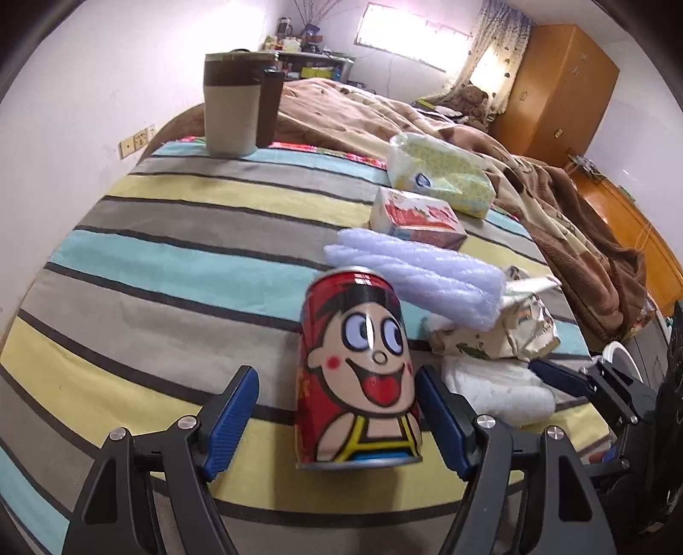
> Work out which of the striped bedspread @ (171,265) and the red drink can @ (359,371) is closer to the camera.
The red drink can
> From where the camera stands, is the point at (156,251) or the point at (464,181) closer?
The point at (156,251)
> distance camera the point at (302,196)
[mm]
230 millimeters
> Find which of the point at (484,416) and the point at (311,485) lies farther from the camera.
The point at (311,485)
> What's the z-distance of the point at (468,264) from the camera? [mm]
114 millimeters
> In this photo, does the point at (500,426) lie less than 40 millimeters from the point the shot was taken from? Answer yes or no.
No
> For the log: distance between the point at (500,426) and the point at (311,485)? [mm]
84 millimeters
